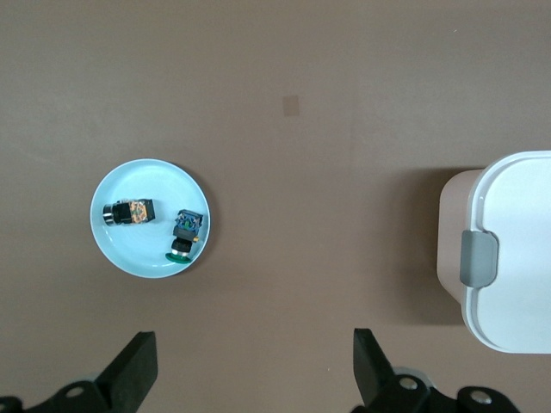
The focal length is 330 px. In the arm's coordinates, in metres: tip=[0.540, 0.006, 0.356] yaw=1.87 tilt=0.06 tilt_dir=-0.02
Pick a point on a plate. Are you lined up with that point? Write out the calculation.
Plate: at (147, 175)
Going straight down, the gripper lands at: (275, 217)
Gap right in the picture ≈ -0.198 m
Gap up in the picture ≈ 0.068 m
Picture right, in the arm's axes = (cos(yaw), sin(yaw)) = (cos(1.87), sin(1.87)) = (-0.295, 0.956)
Picture up, in the arm's axes = (-sin(yaw), cos(yaw)) = (-0.956, -0.295)
Move = gap right × picture right + gap up × picture up = -0.198 × (-0.295, 0.956) + 0.068 × (-0.956, -0.295) = (-0.007, -0.209) m
Target = tip + move = (0.540, 0.006) + (-0.007, -0.209) = (0.533, -0.203) m
Length of the move = √((-0.007)² + (-0.209)²) = 0.209 m
Lined up (within 0.02 m)? 0.209 ≥ 0.02, so no
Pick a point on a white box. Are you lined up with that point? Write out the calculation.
White box: at (517, 258)
Going straight down, the gripper lands at: (275, 217)
Gap right in the picture ≈ 0.274 m
Gap up in the picture ≈ -0.027 m
Picture right, in the arm's axes = (cos(yaw), sin(yaw)) = (cos(1.87), sin(1.87)) = (-0.295, 0.956)
Picture up, in the arm's axes = (-sin(yaw), cos(yaw)) = (-0.956, -0.295)
Move = gap right × picture right + gap up × picture up = 0.274 × (-0.295, 0.956) + (-0.027) × (-0.956, -0.295) = (-0.055, 0.270) m
Target = tip + move = (0.540, 0.006) + (-0.055, 0.270) = (0.485, 0.276) m
Length of the move = √((-0.055)² + 0.270²) = 0.276 m
Lined up (within 0.02 m)? 0.276 ≥ 0.02, so no
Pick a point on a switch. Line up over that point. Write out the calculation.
Switch: at (129, 212)
Going straight down, the gripper lands at: (275, 217)
Gap right in the picture ≈ -0.219 m
Gap up in the picture ≈ 0.016 m
Picture right, in the arm's axes = (cos(yaw), sin(yaw)) = (cos(1.87), sin(1.87)) = (-0.295, 0.956)
Picture up, in the arm's axes = (-sin(yaw), cos(yaw)) = (-0.956, -0.295)
Move = gap right × picture right + gap up × picture up = -0.219 × (-0.295, 0.956) + 0.016 × (-0.956, -0.295) = (0.049, -0.214) m
Target = tip + move = (0.540, 0.006) + (0.049, -0.214) = (0.589, -0.208) m
Length of the move = √(0.049² + (-0.214)²) = 0.220 m
Lined up before moving (within 0.02 m)? 0.220 ≥ 0.02, so no
